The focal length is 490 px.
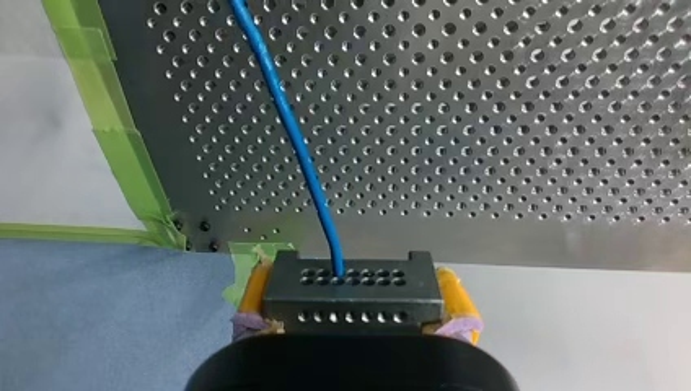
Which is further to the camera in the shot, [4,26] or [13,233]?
[13,233]

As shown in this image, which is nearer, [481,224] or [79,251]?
[481,224]

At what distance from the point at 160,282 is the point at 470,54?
1.554 feet

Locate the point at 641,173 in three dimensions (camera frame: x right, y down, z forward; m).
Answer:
(0.233, -0.028, 0.390)

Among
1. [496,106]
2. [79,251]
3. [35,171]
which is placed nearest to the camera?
[496,106]

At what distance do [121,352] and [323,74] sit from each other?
20.33 inches

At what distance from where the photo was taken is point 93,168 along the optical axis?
46.7 centimetres

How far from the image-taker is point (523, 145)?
15.20 inches

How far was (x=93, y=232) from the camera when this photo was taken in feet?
1.777

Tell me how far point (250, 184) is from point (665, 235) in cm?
37.2

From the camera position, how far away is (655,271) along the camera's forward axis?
1.519 feet

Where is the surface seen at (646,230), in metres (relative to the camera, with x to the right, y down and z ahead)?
(0.261, 0.019, 0.430)

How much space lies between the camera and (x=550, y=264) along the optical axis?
0.474 meters

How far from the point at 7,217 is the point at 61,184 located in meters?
0.108

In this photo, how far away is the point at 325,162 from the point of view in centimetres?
42.2

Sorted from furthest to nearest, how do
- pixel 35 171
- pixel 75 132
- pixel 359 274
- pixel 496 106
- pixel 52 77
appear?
pixel 35 171 → pixel 75 132 → pixel 52 77 → pixel 496 106 → pixel 359 274

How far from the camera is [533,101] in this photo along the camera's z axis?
0.360 metres

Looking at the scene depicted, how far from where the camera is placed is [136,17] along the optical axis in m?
0.354

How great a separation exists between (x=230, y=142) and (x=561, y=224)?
0.980ft

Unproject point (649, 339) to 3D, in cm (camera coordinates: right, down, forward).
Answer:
(34.5, 14.9, 56.3)

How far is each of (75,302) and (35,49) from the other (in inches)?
14.52

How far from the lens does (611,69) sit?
339mm

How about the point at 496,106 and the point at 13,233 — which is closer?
the point at 496,106
